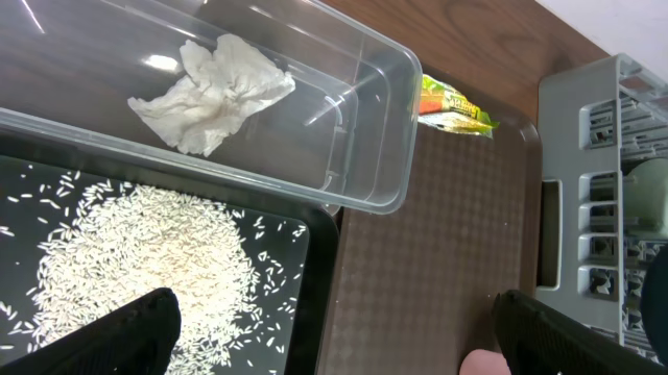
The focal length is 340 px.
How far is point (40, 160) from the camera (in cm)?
23.3
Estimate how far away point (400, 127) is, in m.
0.267
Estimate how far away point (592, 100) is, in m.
0.457
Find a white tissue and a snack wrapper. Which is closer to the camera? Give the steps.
White tissue: pixel (233, 83), depth ≈ 27.1 cm
Snack wrapper: pixel (449, 113), depth ≈ 39.9 cm
Depths: 27.1 < 39.9
Answer: white tissue
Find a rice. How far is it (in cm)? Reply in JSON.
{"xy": [151, 239], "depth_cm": 26.0}
